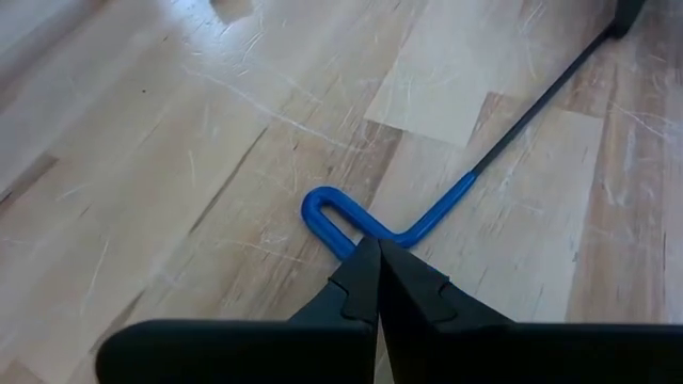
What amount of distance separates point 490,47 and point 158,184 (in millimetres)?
160

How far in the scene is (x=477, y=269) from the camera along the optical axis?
0.395ft

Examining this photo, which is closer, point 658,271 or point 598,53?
point 658,271

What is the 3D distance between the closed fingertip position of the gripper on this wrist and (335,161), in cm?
5.0

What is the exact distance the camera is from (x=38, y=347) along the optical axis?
0.404ft

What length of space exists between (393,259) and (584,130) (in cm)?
10.8

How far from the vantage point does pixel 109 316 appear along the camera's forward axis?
12.6 centimetres

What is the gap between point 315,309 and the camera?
2.48 inches

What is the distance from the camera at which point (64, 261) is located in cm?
13.6

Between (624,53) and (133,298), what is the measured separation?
22.5 centimetres

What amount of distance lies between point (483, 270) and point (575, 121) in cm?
7.6

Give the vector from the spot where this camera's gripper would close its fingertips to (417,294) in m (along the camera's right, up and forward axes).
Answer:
(0.004, -0.001, -0.041)

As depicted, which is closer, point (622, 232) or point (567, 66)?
point (622, 232)

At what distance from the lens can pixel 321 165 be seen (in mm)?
145

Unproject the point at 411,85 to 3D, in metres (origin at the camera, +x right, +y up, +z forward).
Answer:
(0.030, 0.050, 0.157)

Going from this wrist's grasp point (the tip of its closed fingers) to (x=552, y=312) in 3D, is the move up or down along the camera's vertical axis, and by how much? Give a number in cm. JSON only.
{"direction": "down", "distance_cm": 2.0}

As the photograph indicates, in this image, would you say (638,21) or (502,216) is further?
(638,21)

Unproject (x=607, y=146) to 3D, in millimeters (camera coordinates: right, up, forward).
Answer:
(104, 19, 135)

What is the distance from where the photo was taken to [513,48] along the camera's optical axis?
156mm

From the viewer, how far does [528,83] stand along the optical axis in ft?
0.488

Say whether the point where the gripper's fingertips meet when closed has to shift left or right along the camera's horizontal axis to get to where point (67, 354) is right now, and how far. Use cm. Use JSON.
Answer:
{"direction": "left", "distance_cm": 10.9}

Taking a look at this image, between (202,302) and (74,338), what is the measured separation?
48 mm

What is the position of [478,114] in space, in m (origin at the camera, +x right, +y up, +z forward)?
(0.057, 0.034, 0.146)

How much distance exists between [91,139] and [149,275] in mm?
76

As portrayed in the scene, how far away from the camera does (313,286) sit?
0.411 feet
